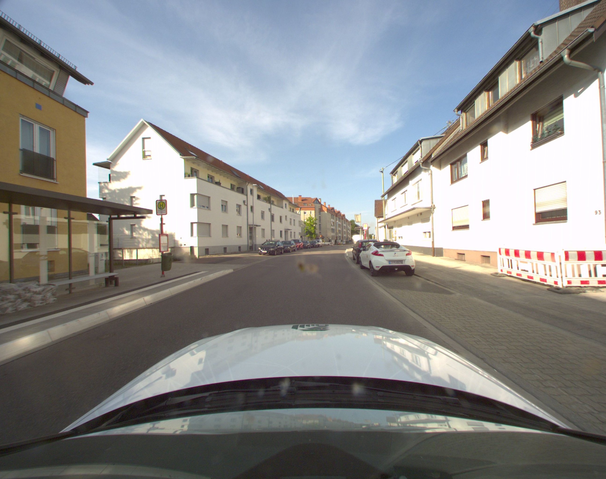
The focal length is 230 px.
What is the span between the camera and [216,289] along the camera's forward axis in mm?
7230

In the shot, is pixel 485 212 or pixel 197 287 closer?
pixel 197 287

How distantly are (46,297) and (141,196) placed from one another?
20.2 m

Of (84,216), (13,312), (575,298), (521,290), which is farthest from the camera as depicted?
(84,216)

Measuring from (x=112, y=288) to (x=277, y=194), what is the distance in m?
42.9

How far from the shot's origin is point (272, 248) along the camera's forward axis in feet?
72.9

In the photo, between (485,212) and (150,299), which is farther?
(485,212)

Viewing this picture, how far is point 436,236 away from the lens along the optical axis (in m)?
15.0

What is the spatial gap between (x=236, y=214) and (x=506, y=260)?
25600 mm

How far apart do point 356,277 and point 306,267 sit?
3952 millimetres

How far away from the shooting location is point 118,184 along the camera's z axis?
22455mm

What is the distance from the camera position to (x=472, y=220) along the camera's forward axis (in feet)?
38.5

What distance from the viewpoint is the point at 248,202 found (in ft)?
102

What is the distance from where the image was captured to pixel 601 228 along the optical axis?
20.5ft

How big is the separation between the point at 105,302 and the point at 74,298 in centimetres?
136

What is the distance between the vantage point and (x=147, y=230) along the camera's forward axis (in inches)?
870

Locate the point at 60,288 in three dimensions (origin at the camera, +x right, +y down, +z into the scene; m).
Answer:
(-6.49, 1.32, 5.96)

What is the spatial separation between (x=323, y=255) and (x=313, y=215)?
57.4 meters

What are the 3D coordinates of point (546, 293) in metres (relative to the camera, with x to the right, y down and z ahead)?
(6.10, 1.38, 5.80)

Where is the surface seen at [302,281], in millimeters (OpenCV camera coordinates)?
(-178, 1537, 8260)

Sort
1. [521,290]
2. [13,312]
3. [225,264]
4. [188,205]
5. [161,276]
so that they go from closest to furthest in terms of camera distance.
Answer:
[13,312]
[521,290]
[161,276]
[225,264]
[188,205]

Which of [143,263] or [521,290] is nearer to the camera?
[521,290]

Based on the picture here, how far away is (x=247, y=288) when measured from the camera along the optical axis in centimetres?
716
